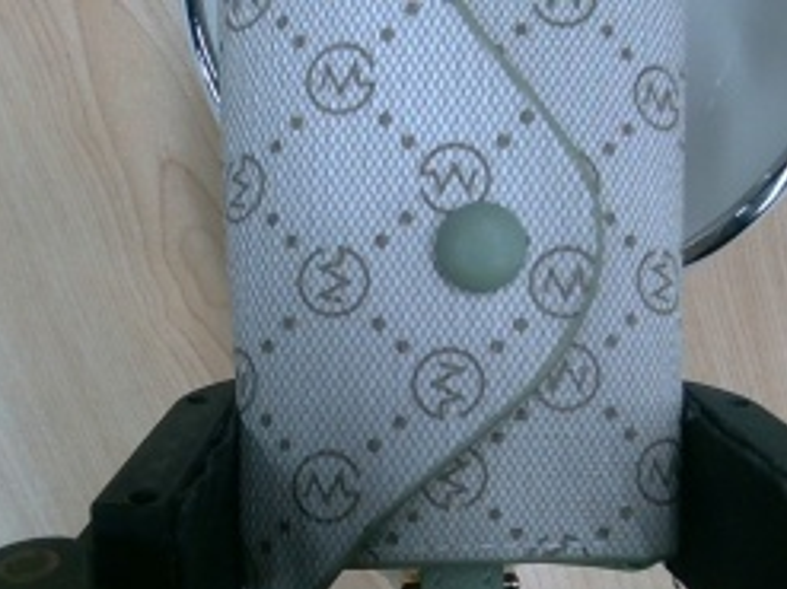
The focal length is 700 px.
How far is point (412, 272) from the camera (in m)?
0.078
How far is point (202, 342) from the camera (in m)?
0.208
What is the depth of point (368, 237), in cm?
7.7
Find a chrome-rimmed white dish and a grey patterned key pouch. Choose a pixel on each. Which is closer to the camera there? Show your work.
Chrome-rimmed white dish: at (779, 52), depth ≈ 12.4 cm
Grey patterned key pouch: at (457, 128), depth ≈ 7.6 cm
Compare the depths: 7.6 < 12.4
Closer to the camera: grey patterned key pouch
